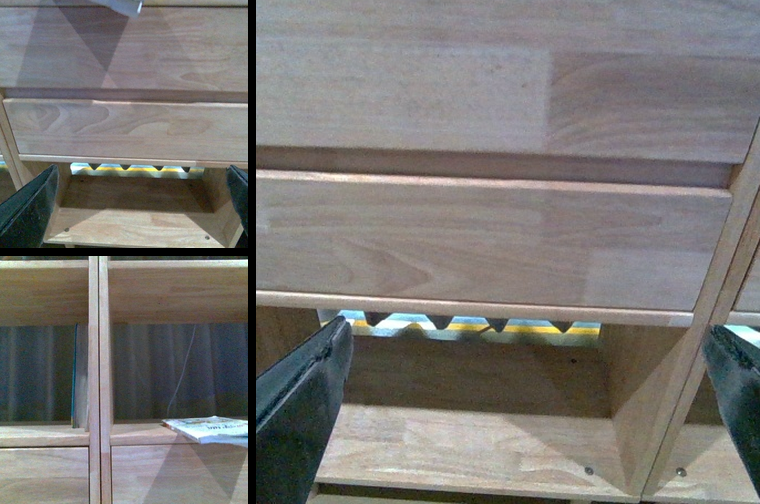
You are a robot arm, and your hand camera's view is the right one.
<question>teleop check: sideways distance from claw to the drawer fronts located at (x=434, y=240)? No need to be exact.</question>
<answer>59 mm left, roughly.</answer>
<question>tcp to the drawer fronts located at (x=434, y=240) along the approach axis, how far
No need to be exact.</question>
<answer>I'd say 291 mm.</answer>
